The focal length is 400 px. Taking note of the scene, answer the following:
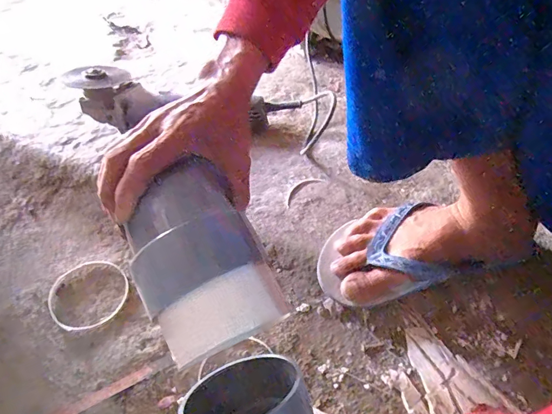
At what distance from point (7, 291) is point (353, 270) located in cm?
41.4

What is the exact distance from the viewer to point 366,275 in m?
0.43

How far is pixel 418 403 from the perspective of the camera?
397 mm

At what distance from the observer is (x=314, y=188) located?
0.54 meters

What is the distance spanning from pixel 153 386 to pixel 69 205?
30.9 cm

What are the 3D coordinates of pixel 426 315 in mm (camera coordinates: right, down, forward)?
(170, 122, 451)

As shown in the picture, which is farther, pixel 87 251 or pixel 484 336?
pixel 87 251

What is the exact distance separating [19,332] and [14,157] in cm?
32.1

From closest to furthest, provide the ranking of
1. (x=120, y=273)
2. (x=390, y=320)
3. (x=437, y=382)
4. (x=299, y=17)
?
(x=299, y=17) → (x=437, y=382) → (x=390, y=320) → (x=120, y=273)

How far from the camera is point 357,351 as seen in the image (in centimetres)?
43.4

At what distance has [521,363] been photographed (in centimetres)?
42.2

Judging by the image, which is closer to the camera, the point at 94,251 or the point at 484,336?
the point at 484,336

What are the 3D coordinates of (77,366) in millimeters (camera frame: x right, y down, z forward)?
(-211, 168, 424)

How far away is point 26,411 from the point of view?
15.50 inches

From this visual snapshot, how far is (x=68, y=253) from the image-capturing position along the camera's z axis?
1.731ft

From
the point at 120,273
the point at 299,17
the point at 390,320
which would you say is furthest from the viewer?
the point at 120,273

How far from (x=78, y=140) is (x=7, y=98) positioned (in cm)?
20.9

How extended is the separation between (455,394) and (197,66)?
2.258 feet

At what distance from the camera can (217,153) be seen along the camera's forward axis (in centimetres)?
32.4

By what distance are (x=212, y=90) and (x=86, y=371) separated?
12.52 inches

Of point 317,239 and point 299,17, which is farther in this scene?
point 317,239

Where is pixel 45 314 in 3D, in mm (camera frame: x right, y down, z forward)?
(-269, 125, 467)

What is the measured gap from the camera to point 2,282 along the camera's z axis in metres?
0.49
